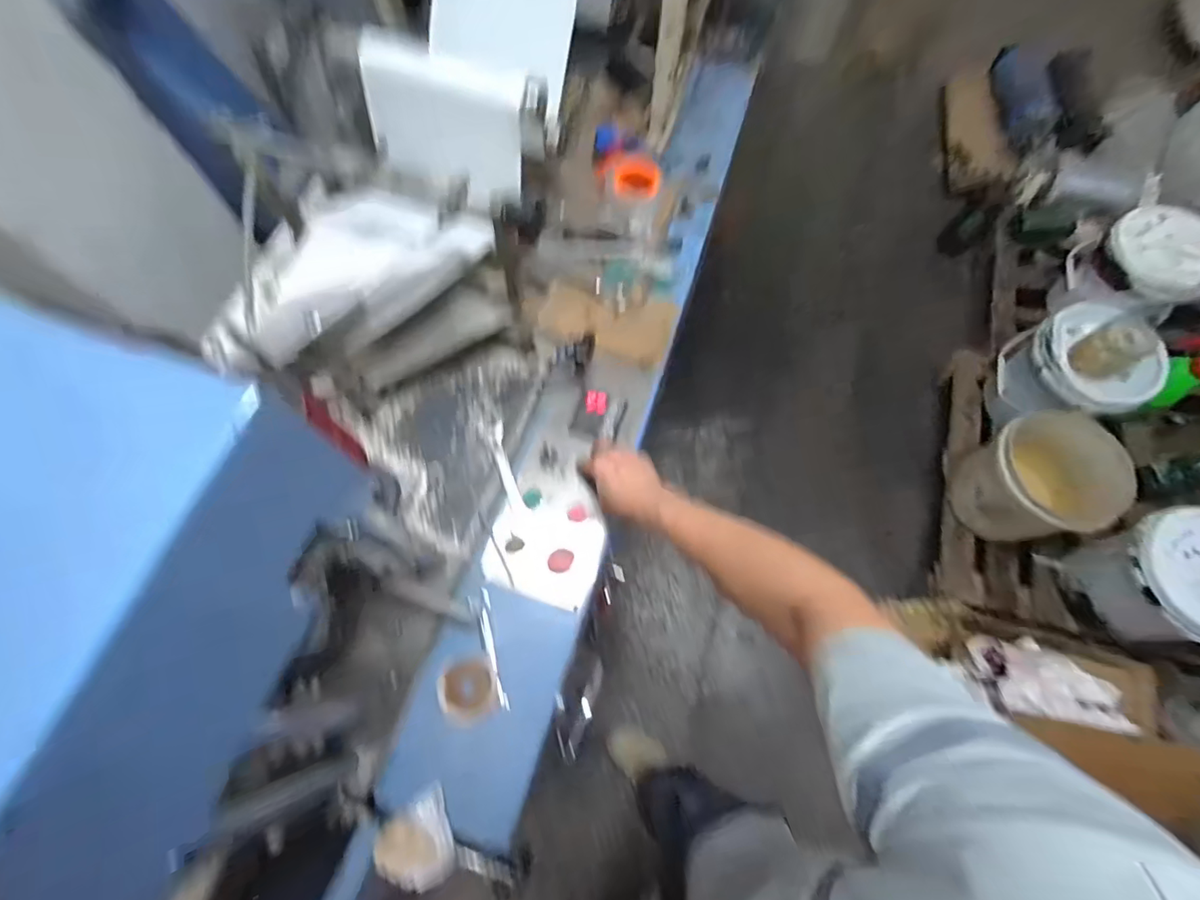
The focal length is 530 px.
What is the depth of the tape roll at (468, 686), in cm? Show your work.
Edge pixels: (467, 658), (467, 722)
Physical size ≈ 7.8 cm
Size in the image = 722 - 658 = 64 px
Depth = focal length · physical size / size in the image = 530 · 7.8 / 64 = 64.6 cm
